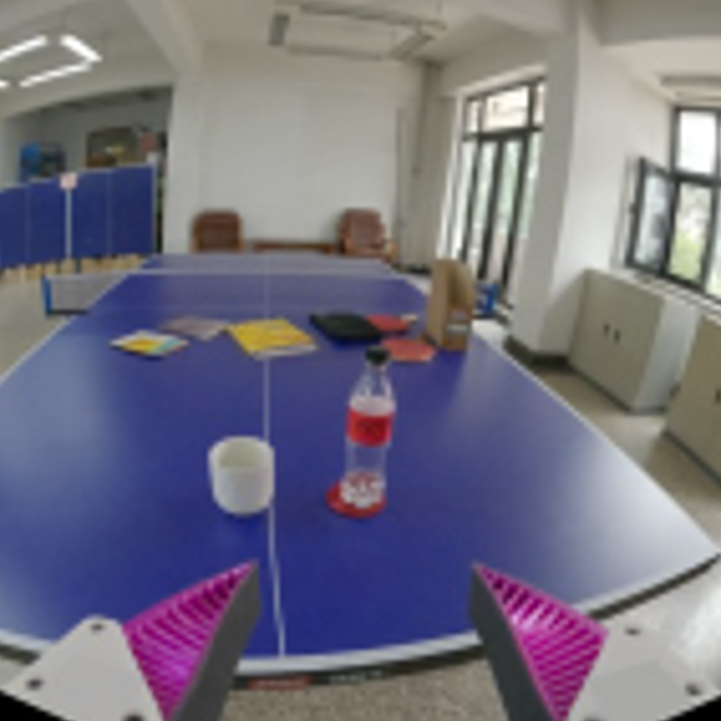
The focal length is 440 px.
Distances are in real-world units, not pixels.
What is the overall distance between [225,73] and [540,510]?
704.4 centimetres

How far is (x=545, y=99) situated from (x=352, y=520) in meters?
3.998

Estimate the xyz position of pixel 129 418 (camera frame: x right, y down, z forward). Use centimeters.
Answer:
(-46.5, 10.8, 80.3)

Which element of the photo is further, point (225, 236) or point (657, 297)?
point (225, 236)

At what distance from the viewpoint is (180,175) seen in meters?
5.616

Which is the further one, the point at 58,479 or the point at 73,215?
the point at 73,215

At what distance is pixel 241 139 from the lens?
5.941 metres

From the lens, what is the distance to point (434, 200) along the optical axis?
658.3 cm

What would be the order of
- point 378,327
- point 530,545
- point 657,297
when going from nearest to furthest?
point 530,545, point 378,327, point 657,297

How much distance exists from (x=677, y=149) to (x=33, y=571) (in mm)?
5244

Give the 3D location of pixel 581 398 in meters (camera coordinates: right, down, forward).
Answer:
(1.660, 0.255, 3.046)

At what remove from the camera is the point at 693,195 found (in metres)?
3.167

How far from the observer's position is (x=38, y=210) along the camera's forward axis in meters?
5.236

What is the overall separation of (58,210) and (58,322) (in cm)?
291.8

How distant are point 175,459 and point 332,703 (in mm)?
806

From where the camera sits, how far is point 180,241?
5.976 metres

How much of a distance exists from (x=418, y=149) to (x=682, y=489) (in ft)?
20.524

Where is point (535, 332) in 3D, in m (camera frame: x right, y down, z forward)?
(1.501, -0.264, 3.620)

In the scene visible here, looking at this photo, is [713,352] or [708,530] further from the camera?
[713,352]

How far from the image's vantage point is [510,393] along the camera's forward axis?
1103 mm

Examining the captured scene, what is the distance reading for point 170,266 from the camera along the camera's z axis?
7.808ft

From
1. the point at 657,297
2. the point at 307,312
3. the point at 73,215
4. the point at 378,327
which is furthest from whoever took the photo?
the point at 73,215

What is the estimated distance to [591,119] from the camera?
288.7cm
